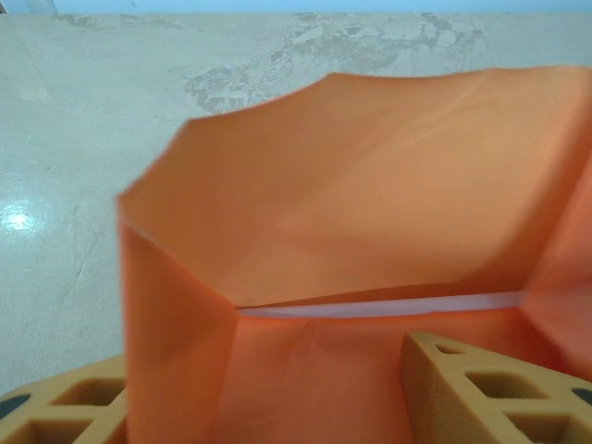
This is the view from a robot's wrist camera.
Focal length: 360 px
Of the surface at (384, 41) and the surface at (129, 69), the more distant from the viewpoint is the surface at (384, 41).
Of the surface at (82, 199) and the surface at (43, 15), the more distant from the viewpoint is the surface at (43, 15).
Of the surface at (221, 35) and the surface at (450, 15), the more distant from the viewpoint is the surface at (450, 15).
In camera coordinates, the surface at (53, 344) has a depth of 23 cm.
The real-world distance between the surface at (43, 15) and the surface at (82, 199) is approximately 29 cm.
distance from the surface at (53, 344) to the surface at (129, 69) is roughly 28 cm
